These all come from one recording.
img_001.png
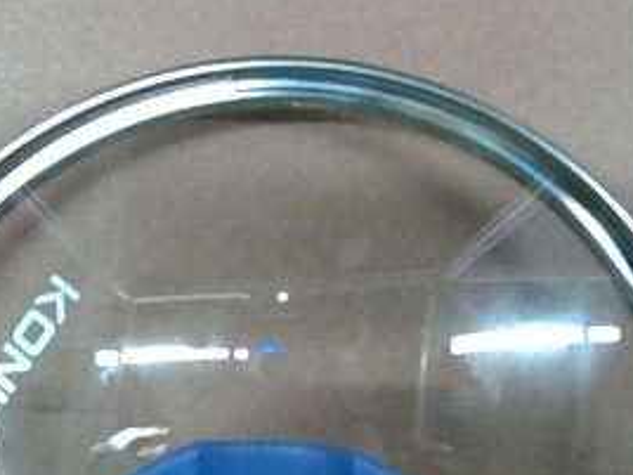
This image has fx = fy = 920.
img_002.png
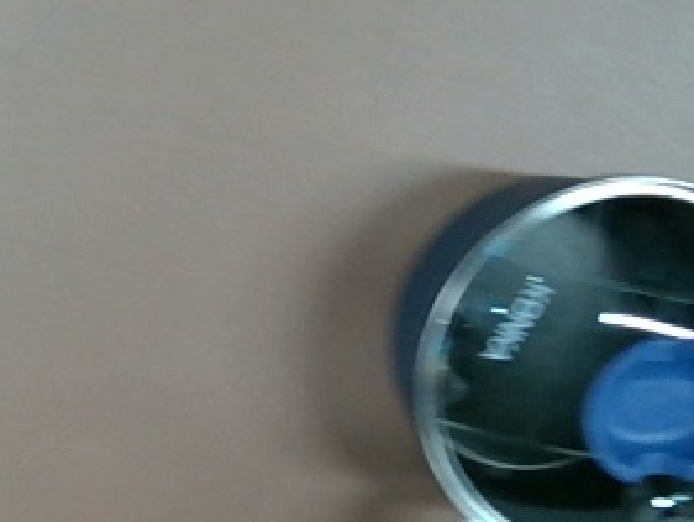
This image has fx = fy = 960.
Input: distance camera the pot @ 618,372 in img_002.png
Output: 14.4 in from the camera.
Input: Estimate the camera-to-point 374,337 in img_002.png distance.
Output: Estimated at 19.3 in.
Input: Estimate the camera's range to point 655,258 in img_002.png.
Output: I'd estimate 18.0 in.
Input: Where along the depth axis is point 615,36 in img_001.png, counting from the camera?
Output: Around 7.8 in.
